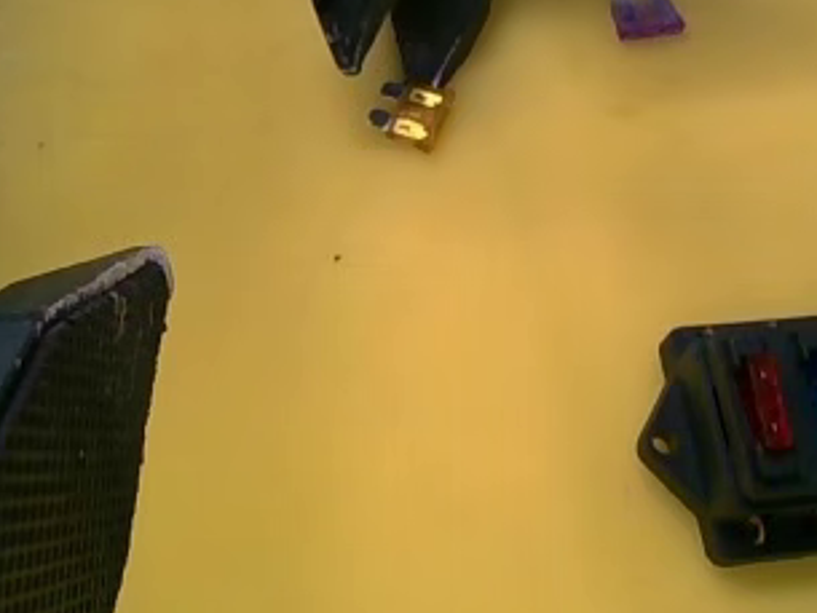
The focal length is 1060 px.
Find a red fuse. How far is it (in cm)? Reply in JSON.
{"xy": [764, 392], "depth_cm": 20.7}
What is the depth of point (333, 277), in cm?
24.5
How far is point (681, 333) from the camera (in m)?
0.234
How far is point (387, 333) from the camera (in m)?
0.239
